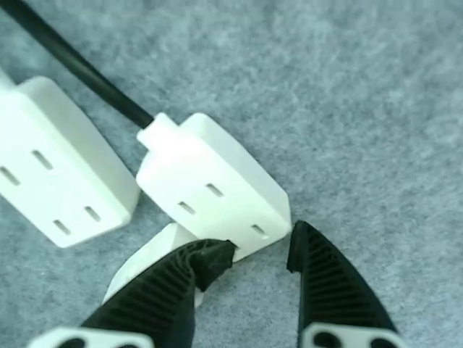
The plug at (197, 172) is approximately 4.4 cm in width.
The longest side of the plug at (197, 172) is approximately 7.5 cm.
